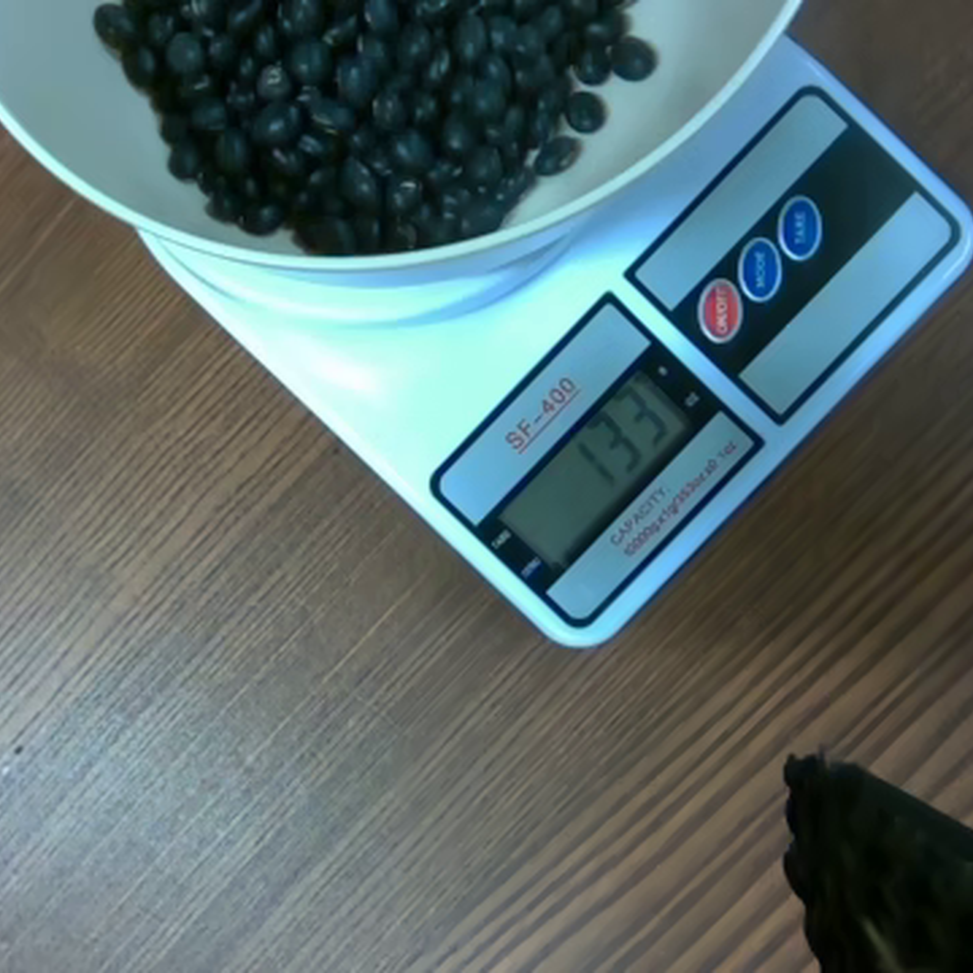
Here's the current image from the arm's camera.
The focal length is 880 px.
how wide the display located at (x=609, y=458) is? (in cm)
2.2 cm
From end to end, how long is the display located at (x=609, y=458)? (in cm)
5.1 cm
